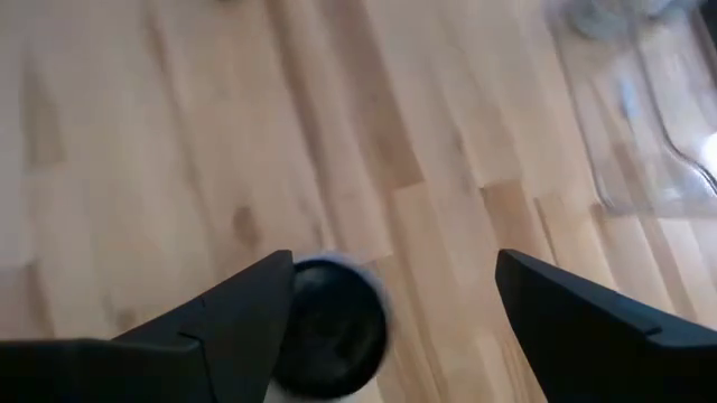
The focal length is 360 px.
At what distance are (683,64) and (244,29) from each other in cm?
41.2

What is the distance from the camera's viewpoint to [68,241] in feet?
0.919

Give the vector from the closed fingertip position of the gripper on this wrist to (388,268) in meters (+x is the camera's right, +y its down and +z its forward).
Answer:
(0.009, 0.036, 0.191)

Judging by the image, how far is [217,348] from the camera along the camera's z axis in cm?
6.3

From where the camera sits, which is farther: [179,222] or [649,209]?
[649,209]

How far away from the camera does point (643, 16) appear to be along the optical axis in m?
0.345

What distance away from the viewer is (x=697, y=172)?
33.4 centimetres

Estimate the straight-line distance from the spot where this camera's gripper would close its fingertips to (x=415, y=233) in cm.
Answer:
19.9

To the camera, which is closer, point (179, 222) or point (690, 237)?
point (179, 222)

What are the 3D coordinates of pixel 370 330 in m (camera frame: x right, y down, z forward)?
(0.002, 0.051, 0.143)

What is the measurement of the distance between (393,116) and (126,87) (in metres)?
0.224

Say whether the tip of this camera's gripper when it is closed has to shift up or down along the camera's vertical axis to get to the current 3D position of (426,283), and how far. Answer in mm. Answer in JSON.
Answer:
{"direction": "down", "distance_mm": 50}

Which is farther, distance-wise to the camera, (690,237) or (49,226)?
(690,237)

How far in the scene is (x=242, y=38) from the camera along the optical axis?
0.311m

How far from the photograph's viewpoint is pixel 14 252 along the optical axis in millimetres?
276

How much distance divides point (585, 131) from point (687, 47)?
14.1cm

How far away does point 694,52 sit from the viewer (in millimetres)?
348

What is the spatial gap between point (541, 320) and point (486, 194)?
242 mm

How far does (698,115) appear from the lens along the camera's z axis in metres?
0.341

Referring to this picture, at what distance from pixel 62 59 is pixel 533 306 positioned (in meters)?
0.384

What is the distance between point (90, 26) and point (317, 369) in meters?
0.340

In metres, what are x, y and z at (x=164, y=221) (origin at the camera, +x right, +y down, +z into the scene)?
(-0.160, 0.016, 0.288)

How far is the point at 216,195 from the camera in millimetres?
294

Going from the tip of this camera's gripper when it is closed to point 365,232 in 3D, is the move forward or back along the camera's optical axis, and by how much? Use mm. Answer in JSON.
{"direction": "forward", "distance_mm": 192}

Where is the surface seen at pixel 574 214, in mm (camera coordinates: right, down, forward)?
(185, 11, 319)
